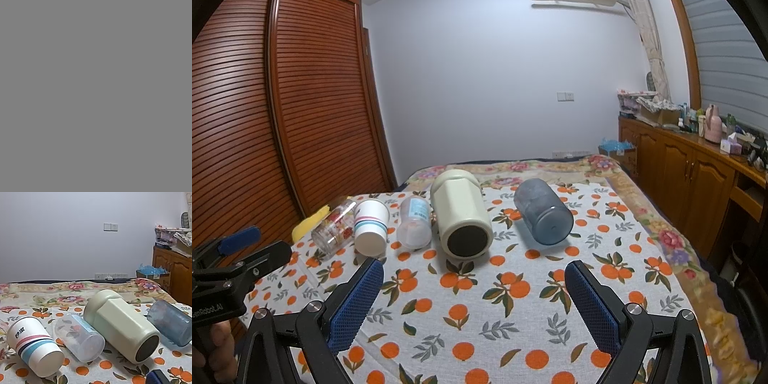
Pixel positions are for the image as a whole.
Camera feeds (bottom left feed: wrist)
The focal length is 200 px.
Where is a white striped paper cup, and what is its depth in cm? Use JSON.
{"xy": [35, 346], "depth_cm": 27.7}
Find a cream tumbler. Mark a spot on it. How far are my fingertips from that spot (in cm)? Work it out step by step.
Where the fingertips would meet: pixel (71, 368), depth: about 13.1 cm
Cream tumbler: pixel (122, 325), depth: about 31.1 cm
Ahead = object depth - fingertip depth = 31.1 - 13.1 = 18.0 cm
Right of the fingertips: about 8.1 cm
Down from the fingertips: about -2.1 cm
Straight-line distance = sqrt(ahead^2 + right^2 + down^2) = sqrt(18.0^2 + 8.1^2 + (-2.1)^2) = 19.8 cm
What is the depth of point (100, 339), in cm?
31.5
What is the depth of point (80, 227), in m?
2.04
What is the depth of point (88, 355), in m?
0.32
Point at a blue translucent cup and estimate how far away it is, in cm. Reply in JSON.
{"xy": [173, 322], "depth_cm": 35.6}
